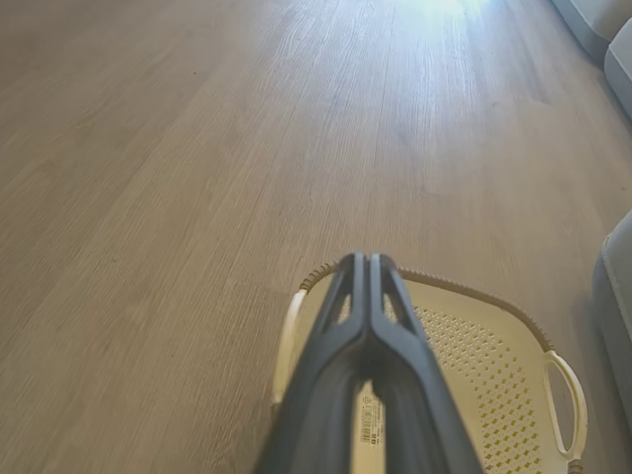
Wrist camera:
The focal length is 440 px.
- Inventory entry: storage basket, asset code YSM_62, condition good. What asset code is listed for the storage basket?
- The asset code listed is YSM_62.
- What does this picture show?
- It shows a gripper held over a cream-coloured, perforated basket on a wood-look floor.
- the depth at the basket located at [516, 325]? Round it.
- 0.50 meters
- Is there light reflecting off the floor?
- Yes, near the top.
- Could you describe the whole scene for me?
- A dark gripper reaches in from the bottom of the view, above a pale yellow basket with perforated holes and looped handles. The basket sits on a brownish wood-look floor with a bright patch of light at the far end. Along the right side are parts of some light grey, rounded furniture.
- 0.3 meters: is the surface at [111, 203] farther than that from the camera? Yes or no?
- Yes
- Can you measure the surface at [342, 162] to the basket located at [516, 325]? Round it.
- 0.47 meters
